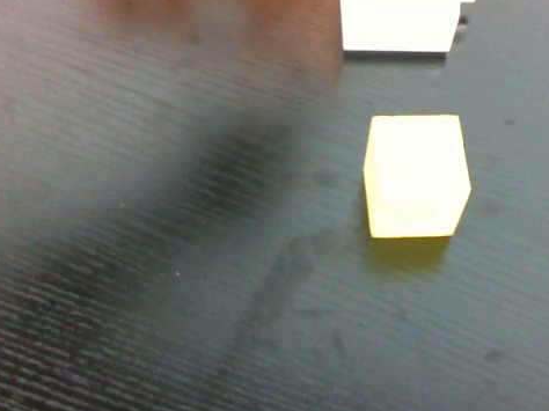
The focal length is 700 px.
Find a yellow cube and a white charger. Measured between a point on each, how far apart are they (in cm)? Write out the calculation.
Yellow cube: pixel (415, 177), depth: about 27.4 cm
White charger: pixel (397, 6), depth: about 34.0 cm
Difference across the image: about 8.9 cm
Depth difference = 34.0 - 27.4 = 6.6 cm
Straight-line distance = sqrt(difference across the image^2 + depth difference^2) = sqrt(8.9^2 + 6.6^2) = 11.1 cm
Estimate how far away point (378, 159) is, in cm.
27.8
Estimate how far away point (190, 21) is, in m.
0.350
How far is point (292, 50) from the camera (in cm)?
34.8
